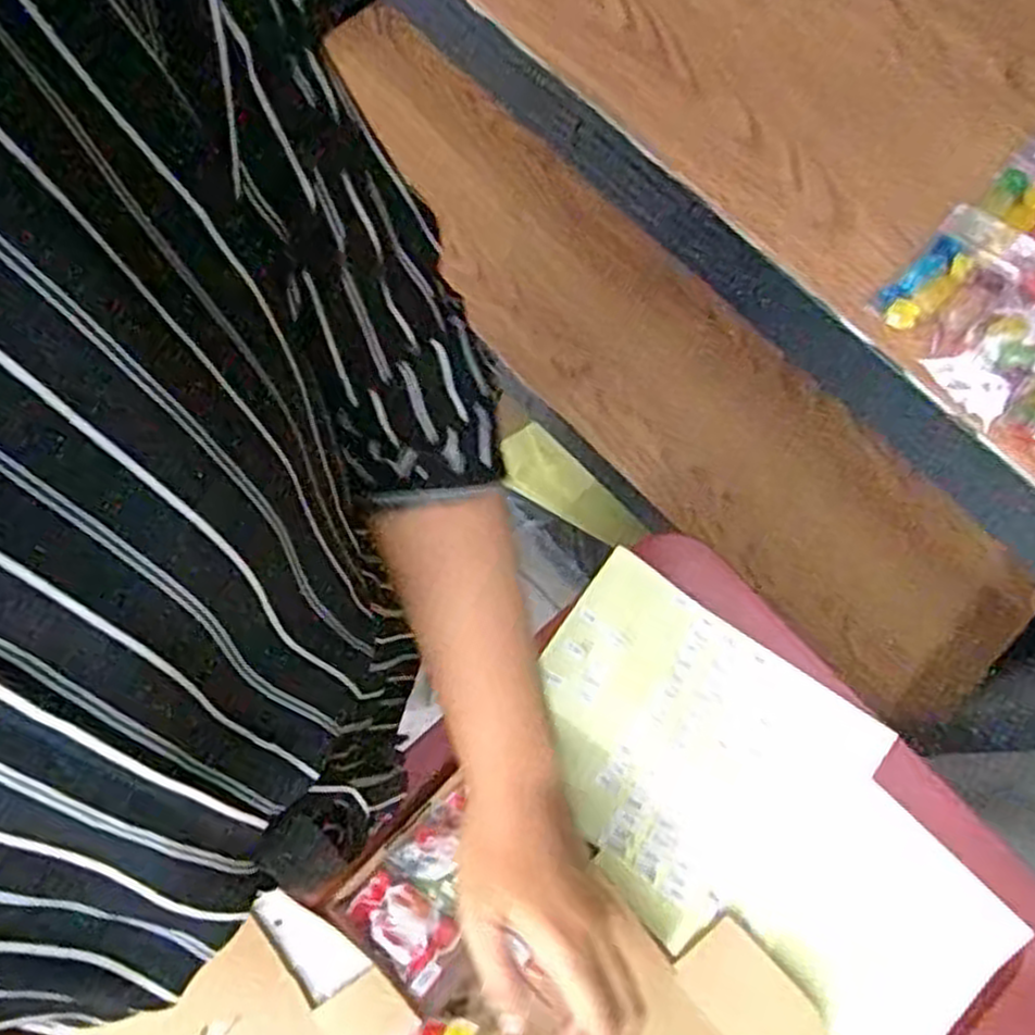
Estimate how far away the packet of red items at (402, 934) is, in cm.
47.6
